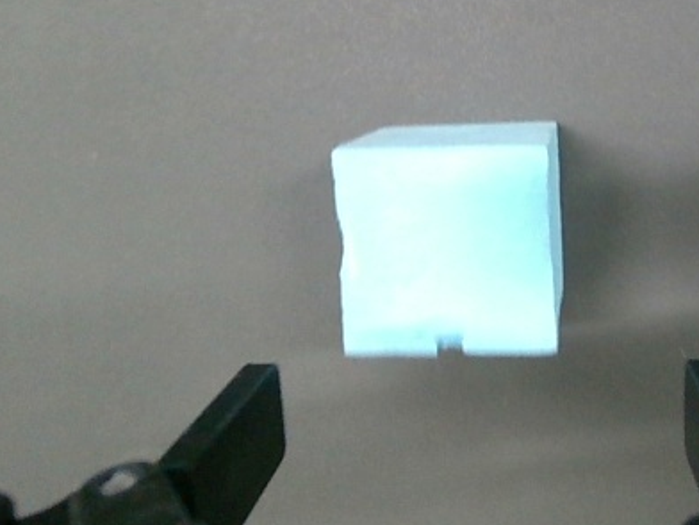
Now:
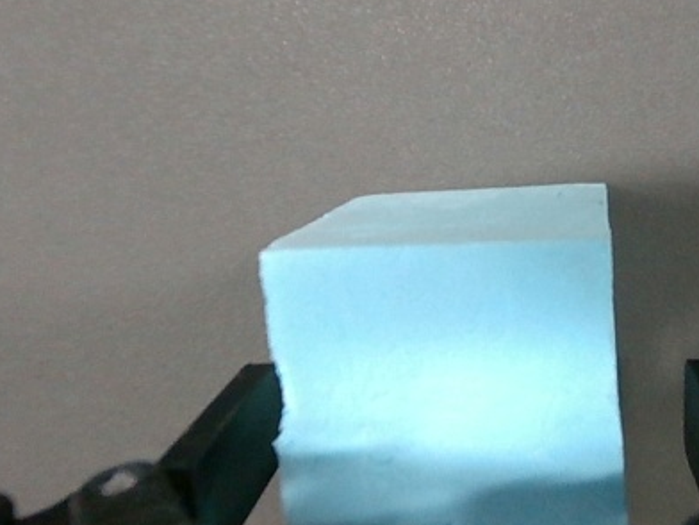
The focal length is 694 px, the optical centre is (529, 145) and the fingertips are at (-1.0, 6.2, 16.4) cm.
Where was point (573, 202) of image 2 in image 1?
[531, 130]
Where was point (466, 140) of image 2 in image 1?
[463, 88]
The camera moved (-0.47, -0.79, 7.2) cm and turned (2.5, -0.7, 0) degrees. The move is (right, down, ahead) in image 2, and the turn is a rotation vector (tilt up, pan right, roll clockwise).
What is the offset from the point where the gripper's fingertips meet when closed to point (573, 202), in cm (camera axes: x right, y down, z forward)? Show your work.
In image 1: (531, 130)
Lens distortion: small
Without the rotation = (531, 130) rotated by (-2.5, 0.7, 0) degrees = (539, 160)
Disparity in y = 160 - 202 = -42 px
Pixels from centre = 160 - 145 = 15 px
Depth = (focal length · move down - pixels from centre · move ahead) / disparity = (694 · (-0.79) - 15 · 7.2) / (-42) = (-548.26 - 108) / (-42) = -656.26 / (-42) = 15.6 cm
Right of the camera = (x - centre x) · depth / focal length = (573 - 529) · 15.6 / 694 = 1.0 cm
Down from the camera = (y - centre y) · depth / focal length = (202 - 145) · 15.6 / 694 = 1.3 cm
Offset = (right, down, depth) - fingertips = (1.0, 1.3, 15.6) - (-1.0, 6.2, 16.4) = (2.0, -4.9, -0.8) cm
Between the fingers? no
